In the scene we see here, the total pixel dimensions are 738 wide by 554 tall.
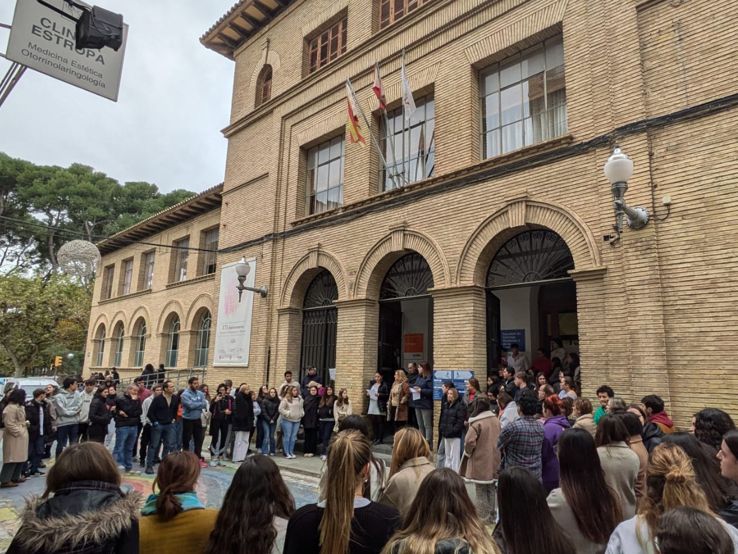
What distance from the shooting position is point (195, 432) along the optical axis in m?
10.5

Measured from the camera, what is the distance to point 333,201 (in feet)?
47.2

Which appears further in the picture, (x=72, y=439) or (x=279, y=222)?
(x=279, y=222)

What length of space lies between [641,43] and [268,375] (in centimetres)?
1159

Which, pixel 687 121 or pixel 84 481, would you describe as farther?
pixel 687 121

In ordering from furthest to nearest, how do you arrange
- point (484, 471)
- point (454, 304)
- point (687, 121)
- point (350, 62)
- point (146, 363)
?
1. point (146, 363)
2. point (350, 62)
3. point (454, 304)
4. point (687, 121)
5. point (484, 471)

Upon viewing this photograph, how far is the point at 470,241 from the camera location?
10304 millimetres

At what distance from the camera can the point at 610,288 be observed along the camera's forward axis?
26.9 ft

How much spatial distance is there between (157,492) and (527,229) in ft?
28.2

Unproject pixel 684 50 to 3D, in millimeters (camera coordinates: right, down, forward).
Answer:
(5113, -3654, 8030)

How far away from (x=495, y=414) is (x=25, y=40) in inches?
284

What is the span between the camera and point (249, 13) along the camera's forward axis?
690 inches

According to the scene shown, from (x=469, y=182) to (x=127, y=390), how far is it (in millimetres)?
9180

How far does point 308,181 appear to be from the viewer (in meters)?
15.4

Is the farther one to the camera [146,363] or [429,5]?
[146,363]

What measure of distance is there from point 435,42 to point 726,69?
247 inches

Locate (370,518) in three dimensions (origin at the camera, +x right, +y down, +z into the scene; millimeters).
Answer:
(16, 1001, 2177)

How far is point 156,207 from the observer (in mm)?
42095

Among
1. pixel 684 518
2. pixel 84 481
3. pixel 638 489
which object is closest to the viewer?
pixel 684 518

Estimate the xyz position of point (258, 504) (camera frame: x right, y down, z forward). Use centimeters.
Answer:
(-45, 95, 225)

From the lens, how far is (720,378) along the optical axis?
22.7 feet

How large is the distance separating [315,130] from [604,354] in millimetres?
10174

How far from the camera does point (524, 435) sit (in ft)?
16.9
